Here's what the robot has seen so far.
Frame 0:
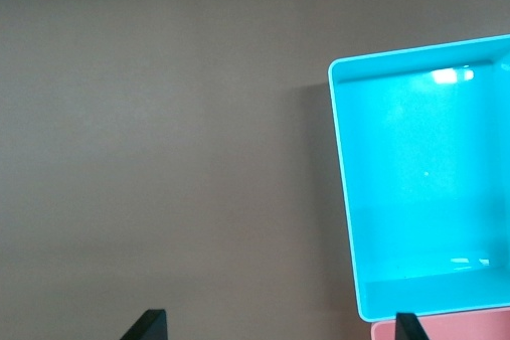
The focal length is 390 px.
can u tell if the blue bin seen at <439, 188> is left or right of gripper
Right
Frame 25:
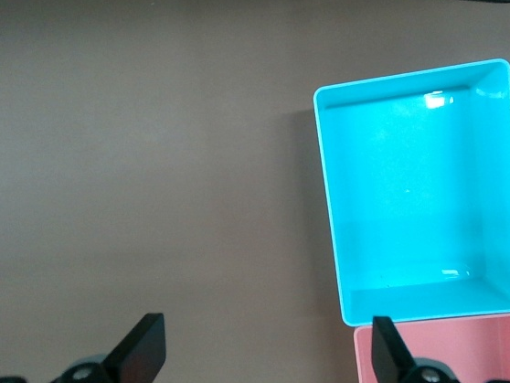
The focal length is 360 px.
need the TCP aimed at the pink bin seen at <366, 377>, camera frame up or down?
Down
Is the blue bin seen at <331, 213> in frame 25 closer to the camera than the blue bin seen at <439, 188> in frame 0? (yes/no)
Yes
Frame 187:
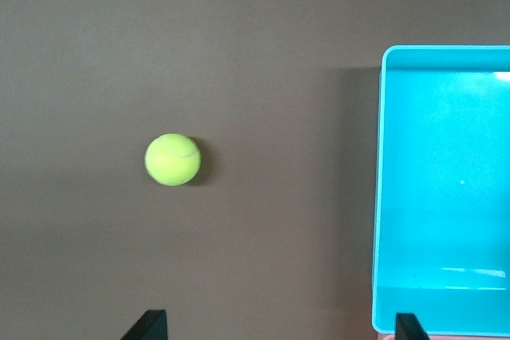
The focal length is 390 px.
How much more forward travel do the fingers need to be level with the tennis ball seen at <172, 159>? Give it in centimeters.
32.3 centimetres
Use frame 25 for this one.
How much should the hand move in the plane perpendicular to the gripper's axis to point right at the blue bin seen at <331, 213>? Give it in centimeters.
6.1 centimetres right / 0.2 centimetres up
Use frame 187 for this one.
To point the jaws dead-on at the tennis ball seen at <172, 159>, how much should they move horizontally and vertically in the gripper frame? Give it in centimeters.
15.6 centimetres left / 4.8 centimetres up
